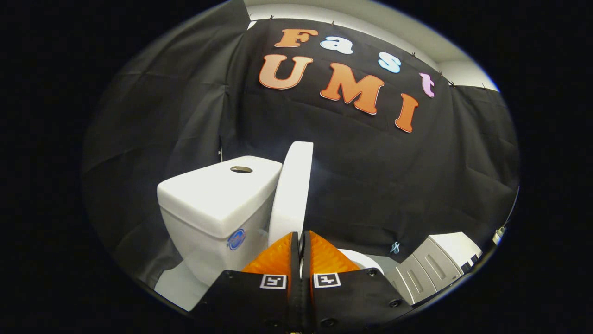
Operator: what is distance of the surface at <269, 153> to the camera
A. 74 cm
B. 114 cm
Robot: B. 114 cm
Operator: What's the camera-distance offset of the surface at <206, 83> beyond the white seat at pixel <363, 260>?
A. 16 cm
B. 61 cm
C. 31 cm
Robot: A. 16 cm
Operator: Nearer to camera: the surface at <186, 110>, or the surface at <363, 194>?
A. the surface at <186, 110>
B. the surface at <363, 194>
Robot: A. the surface at <186, 110>
Operator: So which is further, the surface at <179, 157> or the surface at <277, 109>?
A. the surface at <277, 109>
B. the surface at <179, 157>
Robot: A. the surface at <277, 109>
Operator: How far into the scene is the surface at <324, 180>, counting from the camera?
A. 70 cm
B. 113 cm
Robot: B. 113 cm
